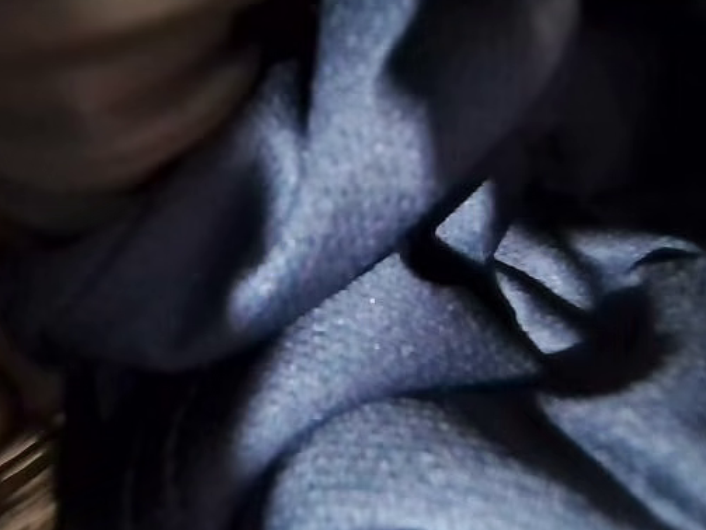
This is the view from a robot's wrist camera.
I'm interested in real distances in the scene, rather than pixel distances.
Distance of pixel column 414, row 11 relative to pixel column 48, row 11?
45 mm.
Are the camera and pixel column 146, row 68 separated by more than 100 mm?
No.
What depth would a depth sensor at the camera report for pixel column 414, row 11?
58 mm.
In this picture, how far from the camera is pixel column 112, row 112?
59 mm.
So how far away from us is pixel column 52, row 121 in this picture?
59 mm.
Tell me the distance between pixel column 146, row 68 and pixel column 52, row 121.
16 mm.
